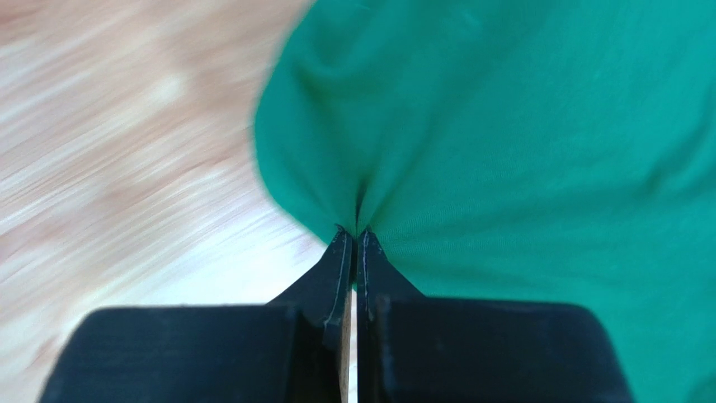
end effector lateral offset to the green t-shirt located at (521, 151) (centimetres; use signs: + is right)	10
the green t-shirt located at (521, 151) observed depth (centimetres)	21
